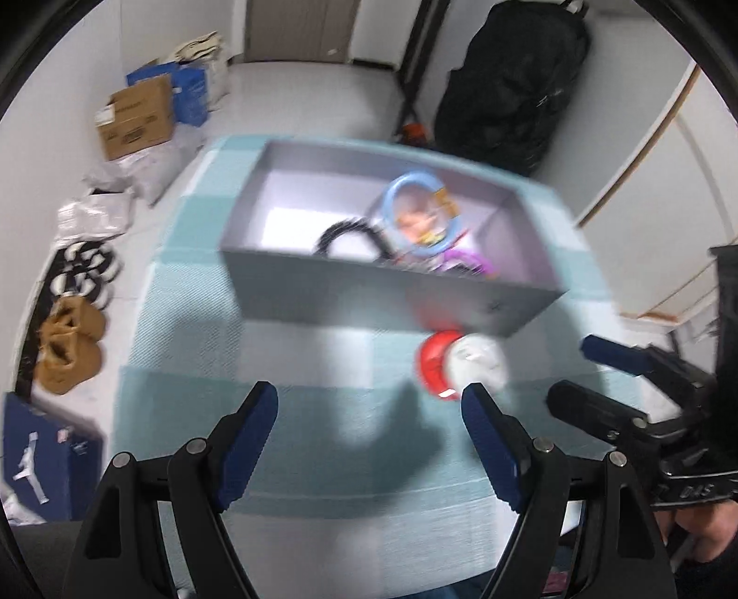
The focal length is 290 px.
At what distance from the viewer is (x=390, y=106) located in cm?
132.4

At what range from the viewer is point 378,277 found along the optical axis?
0.12 metres

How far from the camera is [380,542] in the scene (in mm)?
106

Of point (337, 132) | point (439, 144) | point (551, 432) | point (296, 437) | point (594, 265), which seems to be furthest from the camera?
point (337, 132)

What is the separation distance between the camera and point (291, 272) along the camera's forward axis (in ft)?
0.39

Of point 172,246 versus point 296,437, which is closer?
point 296,437

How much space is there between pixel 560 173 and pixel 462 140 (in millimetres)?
194

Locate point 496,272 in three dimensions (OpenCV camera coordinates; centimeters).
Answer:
(9.8, -2.1, 20.5)

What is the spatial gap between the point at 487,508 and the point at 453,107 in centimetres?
62.2

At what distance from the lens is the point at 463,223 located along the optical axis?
0.718ft

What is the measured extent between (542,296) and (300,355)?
0.14m

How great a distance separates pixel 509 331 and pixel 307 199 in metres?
0.17

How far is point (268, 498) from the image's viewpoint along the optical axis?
109 mm

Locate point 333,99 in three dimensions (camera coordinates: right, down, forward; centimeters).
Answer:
(-18.3, -107.0, 125.7)

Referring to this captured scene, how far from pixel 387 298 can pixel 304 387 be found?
0.06 m

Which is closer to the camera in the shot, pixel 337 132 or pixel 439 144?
pixel 439 144

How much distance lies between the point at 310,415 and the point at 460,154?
522mm

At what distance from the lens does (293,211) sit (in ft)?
0.67

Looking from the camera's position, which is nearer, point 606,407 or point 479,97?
point 606,407

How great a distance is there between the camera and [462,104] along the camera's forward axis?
431 millimetres

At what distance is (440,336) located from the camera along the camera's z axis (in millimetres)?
170

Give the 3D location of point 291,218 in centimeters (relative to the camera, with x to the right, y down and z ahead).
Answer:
(-5.7, -6.0, 20.1)

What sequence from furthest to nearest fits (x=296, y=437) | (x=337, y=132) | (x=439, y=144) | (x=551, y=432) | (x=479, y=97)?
1. (x=337, y=132)
2. (x=439, y=144)
3. (x=479, y=97)
4. (x=551, y=432)
5. (x=296, y=437)
